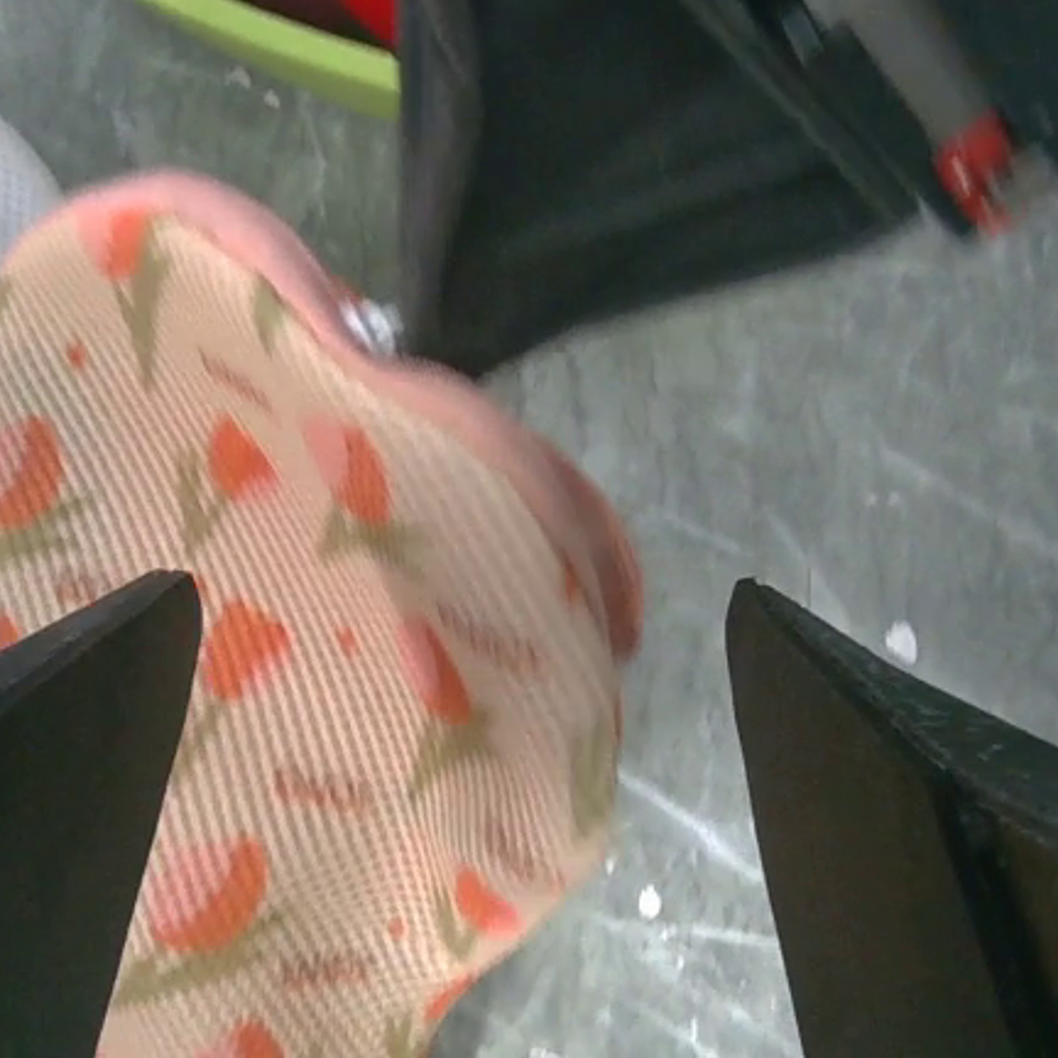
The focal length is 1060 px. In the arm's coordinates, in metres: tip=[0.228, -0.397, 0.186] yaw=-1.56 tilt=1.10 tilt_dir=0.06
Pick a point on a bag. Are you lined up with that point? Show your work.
Bag: at (302, 716)
Going straight down, the gripper lands at: (477, 612)
Error right in the picture: about -0.034 m
Error up in the picture: about -0.017 m
Picture right, in the arm's axes = (cos(yaw), sin(yaw)) = (cos(-1.56), sin(-1.56)) = (0.011, -1.000)
Picture up, in the arm's axes = (-sin(yaw), cos(yaw)) = (1.000, 0.011)
Move = error right * picture right + error up * picture up = -0.034 * (0.011, -1.000) + (-0.017) * (1.000, 0.011) = (-0.017, 0.034) m
Goal = tip + move = (0.228, -0.397) + (-0.017, 0.034) = (0.211, -0.363) m
Length of the move = sqrt((-0.017)^2 + 0.034^2) = 0.038 m
Lined up (within 0.02 m)? 0.038 >= 0.02, so no
